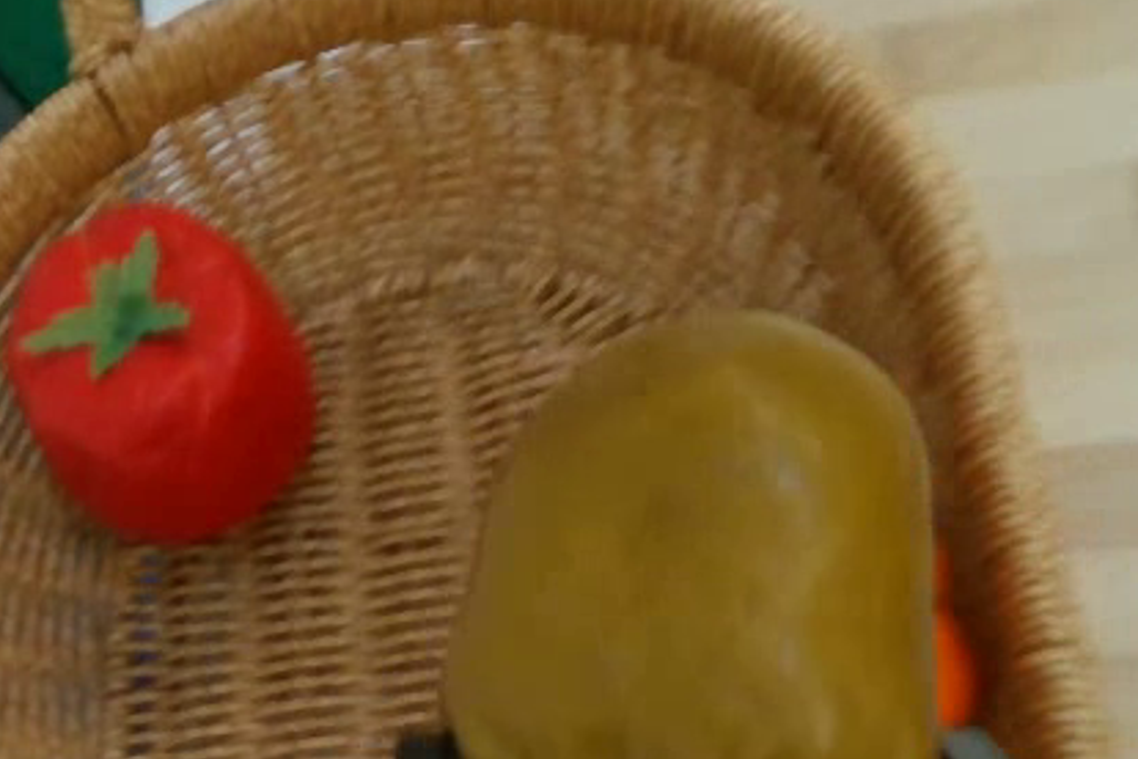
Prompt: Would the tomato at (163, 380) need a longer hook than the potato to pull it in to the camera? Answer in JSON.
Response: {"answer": "yes"}

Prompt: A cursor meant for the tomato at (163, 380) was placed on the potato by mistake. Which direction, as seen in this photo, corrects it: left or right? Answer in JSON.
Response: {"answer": "left"}

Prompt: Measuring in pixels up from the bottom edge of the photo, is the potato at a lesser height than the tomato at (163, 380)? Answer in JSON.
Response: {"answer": "yes"}

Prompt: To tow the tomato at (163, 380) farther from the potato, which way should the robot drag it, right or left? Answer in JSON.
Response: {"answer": "left"}

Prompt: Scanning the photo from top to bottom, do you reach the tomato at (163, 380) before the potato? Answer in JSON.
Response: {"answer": "yes"}

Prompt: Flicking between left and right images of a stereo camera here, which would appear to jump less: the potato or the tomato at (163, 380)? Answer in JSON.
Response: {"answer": "the tomato"}

